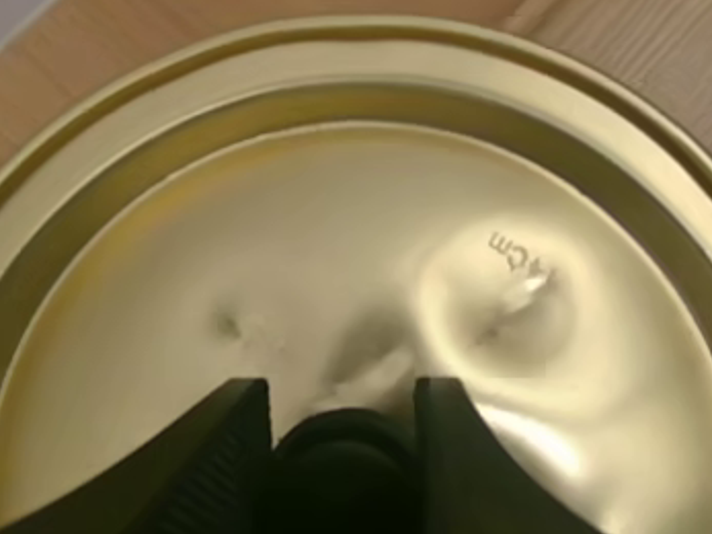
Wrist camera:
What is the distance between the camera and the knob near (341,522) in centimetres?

Around 11.8 centimetres

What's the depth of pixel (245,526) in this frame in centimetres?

Around 11.3 centimetres

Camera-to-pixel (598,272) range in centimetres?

Around 14.3 centimetres

